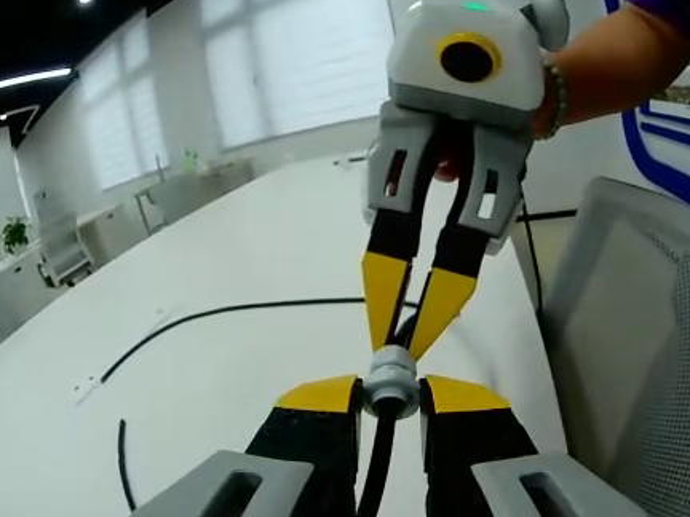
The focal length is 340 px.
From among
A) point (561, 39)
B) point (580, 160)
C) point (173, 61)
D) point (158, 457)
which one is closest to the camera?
point (561, 39)

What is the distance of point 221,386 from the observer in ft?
1.187

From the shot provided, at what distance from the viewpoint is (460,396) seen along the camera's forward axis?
0.302 ft

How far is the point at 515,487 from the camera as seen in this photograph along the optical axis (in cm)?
4.8

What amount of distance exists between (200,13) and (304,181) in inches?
104.21

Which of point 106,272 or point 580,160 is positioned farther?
point 580,160

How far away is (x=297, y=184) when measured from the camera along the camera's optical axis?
142.4 cm

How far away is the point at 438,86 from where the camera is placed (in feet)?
0.467

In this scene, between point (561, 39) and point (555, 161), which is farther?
point (555, 161)

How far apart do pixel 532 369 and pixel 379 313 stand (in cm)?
21.7

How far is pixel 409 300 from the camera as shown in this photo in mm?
441

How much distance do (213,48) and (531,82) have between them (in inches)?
134.49

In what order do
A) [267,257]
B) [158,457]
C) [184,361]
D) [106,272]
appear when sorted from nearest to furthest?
1. [158,457]
2. [184,361]
3. [267,257]
4. [106,272]

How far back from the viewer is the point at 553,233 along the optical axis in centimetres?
207.9

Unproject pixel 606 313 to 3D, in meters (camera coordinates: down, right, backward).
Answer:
(0.057, 0.231, -0.235)

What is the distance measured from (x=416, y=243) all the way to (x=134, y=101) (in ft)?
14.323

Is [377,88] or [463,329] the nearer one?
[463,329]

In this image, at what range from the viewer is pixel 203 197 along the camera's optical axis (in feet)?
6.192

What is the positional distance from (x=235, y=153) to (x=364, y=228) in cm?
265.3

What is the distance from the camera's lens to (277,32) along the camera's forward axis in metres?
2.373

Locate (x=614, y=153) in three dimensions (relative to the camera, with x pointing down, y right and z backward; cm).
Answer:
(-75.8, 202.2, -186.6)

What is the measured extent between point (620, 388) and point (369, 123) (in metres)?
2.573

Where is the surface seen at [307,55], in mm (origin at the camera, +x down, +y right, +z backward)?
(-1637, -352, -2385)
